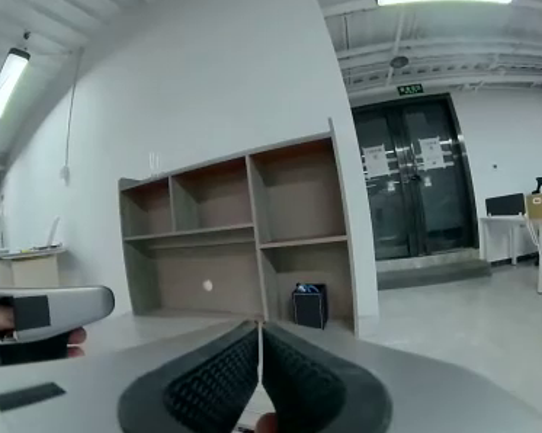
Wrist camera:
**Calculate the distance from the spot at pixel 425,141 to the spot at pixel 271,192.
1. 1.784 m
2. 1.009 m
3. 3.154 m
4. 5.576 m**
3

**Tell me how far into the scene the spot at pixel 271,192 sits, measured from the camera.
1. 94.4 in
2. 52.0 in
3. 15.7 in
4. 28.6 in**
4

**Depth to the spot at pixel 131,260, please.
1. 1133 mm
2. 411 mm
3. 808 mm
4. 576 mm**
3

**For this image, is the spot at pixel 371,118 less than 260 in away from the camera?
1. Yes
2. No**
1

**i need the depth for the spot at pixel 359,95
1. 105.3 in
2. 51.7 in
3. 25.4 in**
1

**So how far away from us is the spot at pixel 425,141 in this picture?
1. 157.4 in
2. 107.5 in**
2

